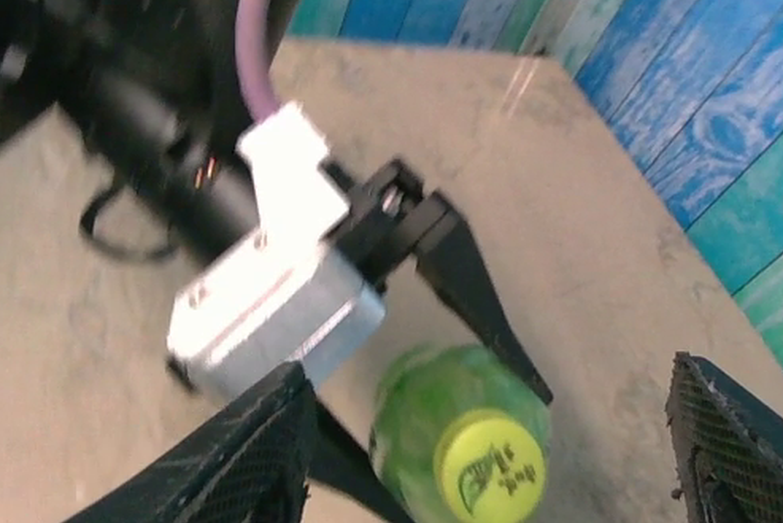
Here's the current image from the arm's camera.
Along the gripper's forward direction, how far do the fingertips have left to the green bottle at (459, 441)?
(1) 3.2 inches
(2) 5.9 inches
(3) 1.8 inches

(3)

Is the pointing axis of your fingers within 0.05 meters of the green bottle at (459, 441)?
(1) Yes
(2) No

(2)

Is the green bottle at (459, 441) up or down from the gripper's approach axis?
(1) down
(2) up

(1)

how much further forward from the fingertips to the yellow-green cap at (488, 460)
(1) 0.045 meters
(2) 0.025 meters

(1)

